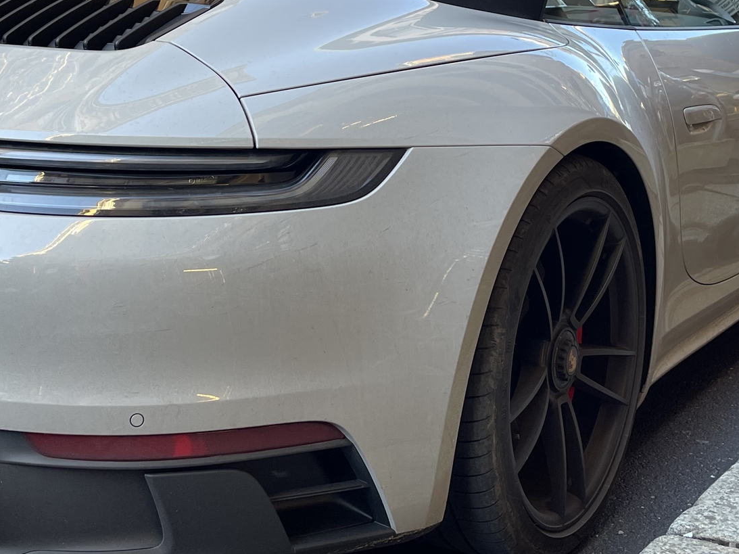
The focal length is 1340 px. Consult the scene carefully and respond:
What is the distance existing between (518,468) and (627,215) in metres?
0.56

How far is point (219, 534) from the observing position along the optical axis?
6.21ft

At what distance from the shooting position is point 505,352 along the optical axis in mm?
2228

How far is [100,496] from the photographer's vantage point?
1.85 metres

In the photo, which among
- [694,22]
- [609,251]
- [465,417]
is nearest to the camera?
[465,417]

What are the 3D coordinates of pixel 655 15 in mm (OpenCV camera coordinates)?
(675, -617, 3158)

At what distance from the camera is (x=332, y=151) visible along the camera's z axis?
1.96m

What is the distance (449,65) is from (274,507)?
0.79 meters

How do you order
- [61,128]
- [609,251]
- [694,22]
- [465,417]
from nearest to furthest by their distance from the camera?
[61,128] → [465,417] → [609,251] → [694,22]

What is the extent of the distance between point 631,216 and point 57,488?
131cm

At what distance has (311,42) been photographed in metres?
2.09

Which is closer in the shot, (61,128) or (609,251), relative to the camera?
(61,128)

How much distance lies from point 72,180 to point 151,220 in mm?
127

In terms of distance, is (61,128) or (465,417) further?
(465,417)

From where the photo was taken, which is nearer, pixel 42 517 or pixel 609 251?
pixel 42 517

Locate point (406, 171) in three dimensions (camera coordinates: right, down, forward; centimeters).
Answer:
(5, -16, 204)

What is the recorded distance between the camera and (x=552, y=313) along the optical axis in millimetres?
2453

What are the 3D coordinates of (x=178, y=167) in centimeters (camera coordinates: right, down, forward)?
(-27, -15, 185)

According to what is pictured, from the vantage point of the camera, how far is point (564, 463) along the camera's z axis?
255cm

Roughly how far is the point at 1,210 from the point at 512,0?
1174 mm

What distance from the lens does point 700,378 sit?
12.4 ft

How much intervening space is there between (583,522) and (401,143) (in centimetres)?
94

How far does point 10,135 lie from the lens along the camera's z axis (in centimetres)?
183
